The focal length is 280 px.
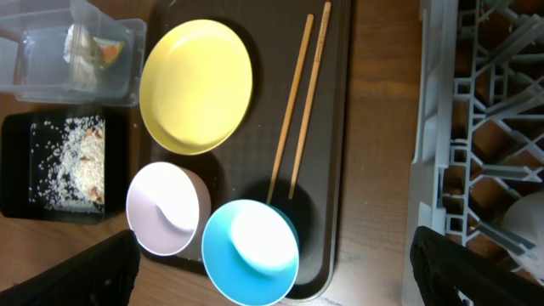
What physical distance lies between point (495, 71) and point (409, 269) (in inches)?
8.31

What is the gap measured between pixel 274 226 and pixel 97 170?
1.050 feet

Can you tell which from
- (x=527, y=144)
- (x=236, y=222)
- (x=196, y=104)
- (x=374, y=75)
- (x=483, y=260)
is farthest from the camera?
(x=196, y=104)

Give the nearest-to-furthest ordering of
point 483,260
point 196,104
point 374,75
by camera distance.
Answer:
point 483,260, point 374,75, point 196,104

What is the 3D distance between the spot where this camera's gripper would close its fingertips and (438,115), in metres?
0.174

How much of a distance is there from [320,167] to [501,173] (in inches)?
6.67

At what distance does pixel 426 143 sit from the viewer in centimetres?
23.0

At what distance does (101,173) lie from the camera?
0.450 metres

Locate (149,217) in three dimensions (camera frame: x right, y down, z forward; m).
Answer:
(-0.175, 0.095, 0.399)

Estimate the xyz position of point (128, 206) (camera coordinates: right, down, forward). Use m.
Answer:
(-0.201, 0.079, 0.393)

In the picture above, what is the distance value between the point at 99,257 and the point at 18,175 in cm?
60.8

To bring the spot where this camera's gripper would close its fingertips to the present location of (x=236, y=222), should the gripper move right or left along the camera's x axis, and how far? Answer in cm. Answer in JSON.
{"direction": "left", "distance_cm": 4.1}

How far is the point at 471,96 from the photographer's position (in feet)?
0.854

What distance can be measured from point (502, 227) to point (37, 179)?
69.6 cm

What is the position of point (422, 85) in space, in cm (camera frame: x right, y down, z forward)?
(14.4, -6.2, 25.8)

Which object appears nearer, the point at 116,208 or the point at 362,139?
the point at 362,139

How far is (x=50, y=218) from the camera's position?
0.475m

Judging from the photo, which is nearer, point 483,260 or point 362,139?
point 483,260

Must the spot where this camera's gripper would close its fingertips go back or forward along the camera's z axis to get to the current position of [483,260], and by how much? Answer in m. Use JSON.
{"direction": "back", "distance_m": 0.026}

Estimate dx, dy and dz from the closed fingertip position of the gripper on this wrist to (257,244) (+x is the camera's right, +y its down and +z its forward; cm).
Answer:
(-1.4, 8.1, 25.1)

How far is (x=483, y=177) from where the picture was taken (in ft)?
0.868

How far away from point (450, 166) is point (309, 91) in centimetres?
16.7

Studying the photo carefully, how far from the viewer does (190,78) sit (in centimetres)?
39.2

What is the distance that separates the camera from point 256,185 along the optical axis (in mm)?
354

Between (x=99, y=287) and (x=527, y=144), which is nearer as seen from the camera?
(x=99, y=287)

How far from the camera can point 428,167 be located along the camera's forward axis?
21.7cm

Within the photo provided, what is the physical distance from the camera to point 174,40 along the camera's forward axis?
0.391 m
